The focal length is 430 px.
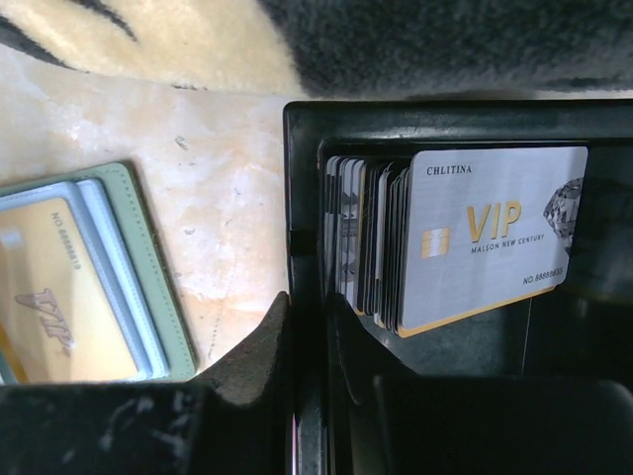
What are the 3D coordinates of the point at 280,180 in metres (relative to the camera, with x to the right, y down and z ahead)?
(-0.015, -0.025, 0.185)

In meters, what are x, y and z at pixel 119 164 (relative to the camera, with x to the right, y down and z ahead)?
(-0.081, -0.030, 0.178)

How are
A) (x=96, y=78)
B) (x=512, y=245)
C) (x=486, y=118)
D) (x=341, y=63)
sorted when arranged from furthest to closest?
(x=96, y=78), (x=512, y=245), (x=486, y=118), (x=341, y=63)

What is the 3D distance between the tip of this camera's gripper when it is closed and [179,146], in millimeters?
89

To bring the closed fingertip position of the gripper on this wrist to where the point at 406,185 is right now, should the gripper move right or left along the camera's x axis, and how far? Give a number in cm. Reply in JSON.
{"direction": "right", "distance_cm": 2.5}

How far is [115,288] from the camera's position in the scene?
0.187 m

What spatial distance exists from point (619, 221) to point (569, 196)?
1.9 centimetres

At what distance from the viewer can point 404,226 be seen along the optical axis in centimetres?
12.0

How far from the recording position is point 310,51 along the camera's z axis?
6.7 cm

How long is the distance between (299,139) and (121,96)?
0.336 ft

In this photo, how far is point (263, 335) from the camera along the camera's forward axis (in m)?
0.101

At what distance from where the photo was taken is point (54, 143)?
0.180m

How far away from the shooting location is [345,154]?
121 millimetres

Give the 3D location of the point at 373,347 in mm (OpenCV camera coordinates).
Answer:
(13, 24, 94)

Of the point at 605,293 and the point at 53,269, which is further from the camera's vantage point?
the point at 53,269

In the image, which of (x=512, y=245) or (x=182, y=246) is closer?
(x=512, y=245)

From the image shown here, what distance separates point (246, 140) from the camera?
0.593 feet

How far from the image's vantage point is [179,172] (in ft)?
0.604

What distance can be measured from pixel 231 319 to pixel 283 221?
0.054 metres

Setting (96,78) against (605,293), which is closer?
(605,293)

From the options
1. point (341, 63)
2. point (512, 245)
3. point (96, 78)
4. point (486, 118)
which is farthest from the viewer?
point (96, 78)

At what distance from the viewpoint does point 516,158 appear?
0.129 meters

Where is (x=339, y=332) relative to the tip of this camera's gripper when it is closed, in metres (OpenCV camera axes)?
(0.006, 0.002, -0.046)

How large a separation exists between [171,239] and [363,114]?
0.115 m

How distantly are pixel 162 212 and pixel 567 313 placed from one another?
0.567ft

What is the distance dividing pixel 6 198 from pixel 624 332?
242mm

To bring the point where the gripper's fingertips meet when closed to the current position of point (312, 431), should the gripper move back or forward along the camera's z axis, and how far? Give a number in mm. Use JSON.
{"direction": "back", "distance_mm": 26}
